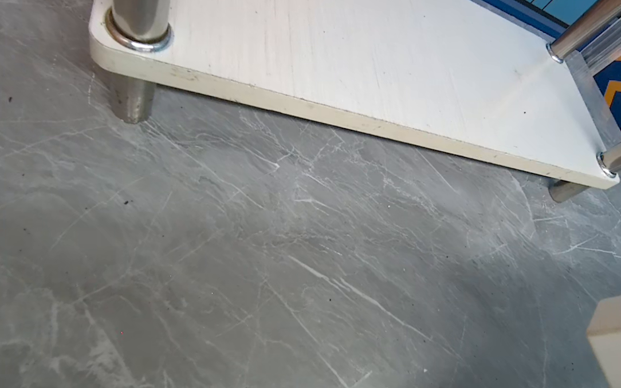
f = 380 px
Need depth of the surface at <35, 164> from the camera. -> around 9.0 inches
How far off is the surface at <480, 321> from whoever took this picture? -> around 12.2 inches
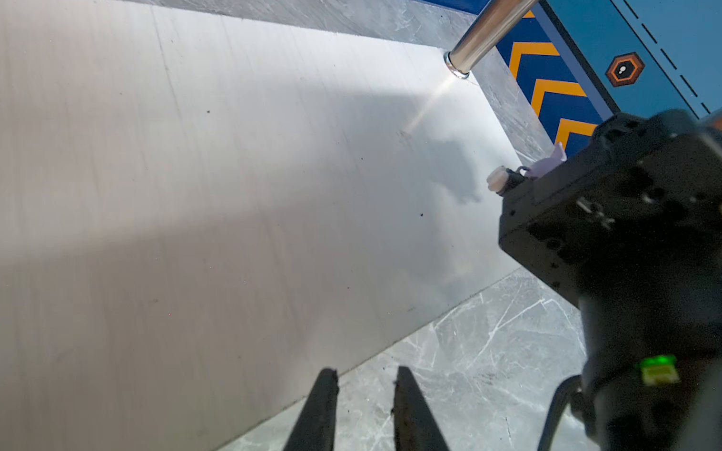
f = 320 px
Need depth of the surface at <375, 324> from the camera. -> around 6.4 inches
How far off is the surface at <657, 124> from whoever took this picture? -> around 3.4 inches
